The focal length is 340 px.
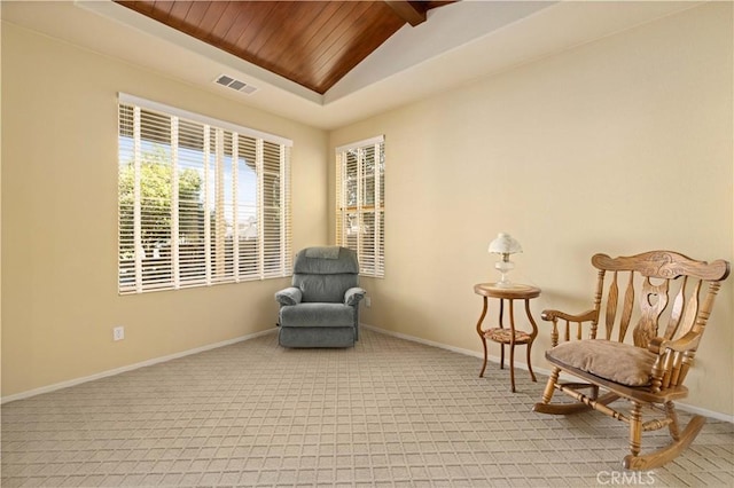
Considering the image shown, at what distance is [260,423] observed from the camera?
2193 millimetres

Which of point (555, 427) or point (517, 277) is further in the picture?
point (517, 277)

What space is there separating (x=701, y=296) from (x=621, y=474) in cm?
140

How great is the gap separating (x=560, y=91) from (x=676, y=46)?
72cm

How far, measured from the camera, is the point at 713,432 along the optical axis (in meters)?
2.09

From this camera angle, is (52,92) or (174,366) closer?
(52,92)

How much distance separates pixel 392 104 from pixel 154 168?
2547 mm

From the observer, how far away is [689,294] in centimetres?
231

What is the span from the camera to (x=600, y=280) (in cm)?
247

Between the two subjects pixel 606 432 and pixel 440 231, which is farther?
pixel 440 231

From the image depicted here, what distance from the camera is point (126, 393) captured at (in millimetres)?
2607

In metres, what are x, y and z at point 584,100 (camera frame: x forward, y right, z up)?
(2.72, 1.72, 1.14)

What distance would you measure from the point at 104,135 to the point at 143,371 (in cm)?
206

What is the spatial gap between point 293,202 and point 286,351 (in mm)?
1885

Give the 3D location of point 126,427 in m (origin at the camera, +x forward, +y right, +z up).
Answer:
(2.13, -1.49, -1.14)

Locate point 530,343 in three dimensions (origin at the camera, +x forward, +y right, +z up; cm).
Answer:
(275, 131, -79)

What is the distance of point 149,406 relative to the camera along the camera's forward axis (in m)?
2.41

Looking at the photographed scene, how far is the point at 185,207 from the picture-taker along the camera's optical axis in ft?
11.3

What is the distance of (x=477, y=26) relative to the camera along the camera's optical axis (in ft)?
8.58

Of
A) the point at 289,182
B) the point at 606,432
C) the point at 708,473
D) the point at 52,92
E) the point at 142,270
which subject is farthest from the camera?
the point at 289,182

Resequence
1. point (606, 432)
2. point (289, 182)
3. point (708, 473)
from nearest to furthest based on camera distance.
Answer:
point (708, 473)
point (606, 432)
point (289, 182)

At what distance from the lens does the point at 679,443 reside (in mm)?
1875

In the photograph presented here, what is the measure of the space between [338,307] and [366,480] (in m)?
1.96
